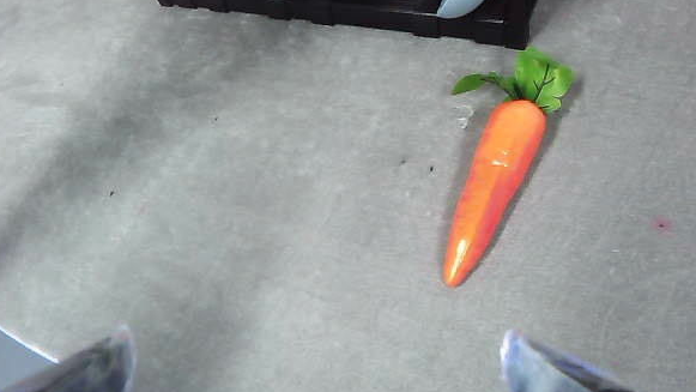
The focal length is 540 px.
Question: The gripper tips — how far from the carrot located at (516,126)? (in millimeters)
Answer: Measured at the fingertips, my distance to the carrot located at (516,126) is 294 millimeters.

